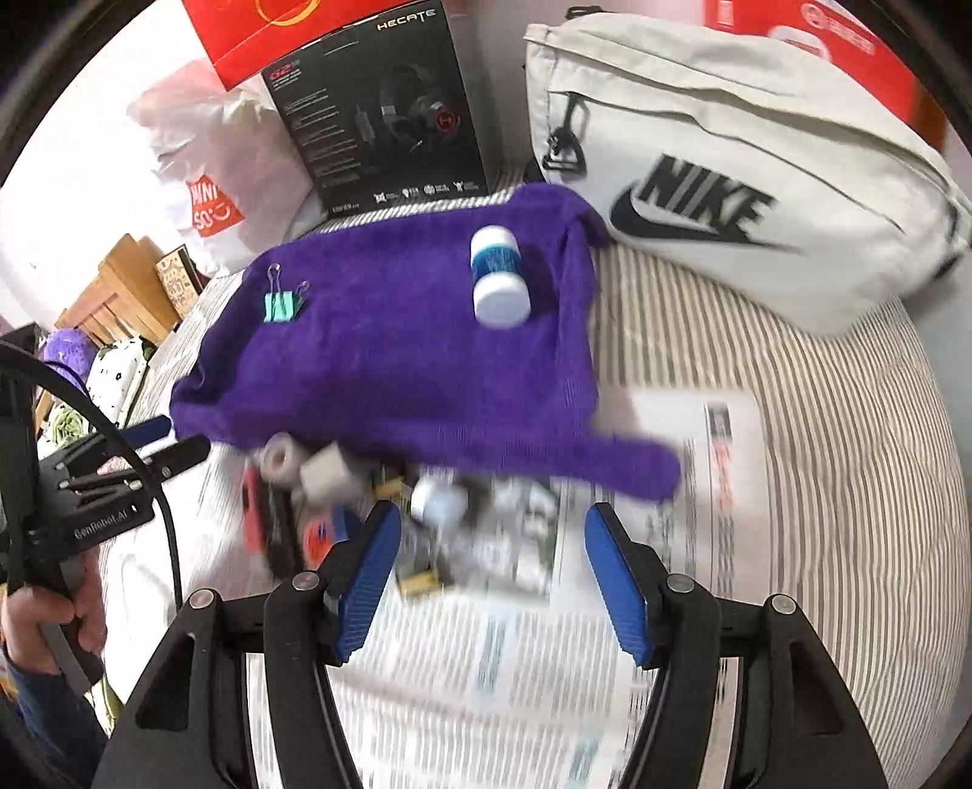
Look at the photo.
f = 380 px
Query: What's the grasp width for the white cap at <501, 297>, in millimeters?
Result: It measures about 35 mm.
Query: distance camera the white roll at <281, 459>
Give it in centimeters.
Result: The camera is 20.5 cm from the white roll at <281, 459>.
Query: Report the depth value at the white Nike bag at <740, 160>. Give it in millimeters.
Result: Estimated at 155 mm.
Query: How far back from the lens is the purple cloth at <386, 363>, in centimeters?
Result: The purple cloth at <386, 363> sits about 25.0 cm away.
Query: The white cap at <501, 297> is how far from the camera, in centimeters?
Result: 22.2 cm from the camera.
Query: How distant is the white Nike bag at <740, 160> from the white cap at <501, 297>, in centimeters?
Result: 18.5 cm
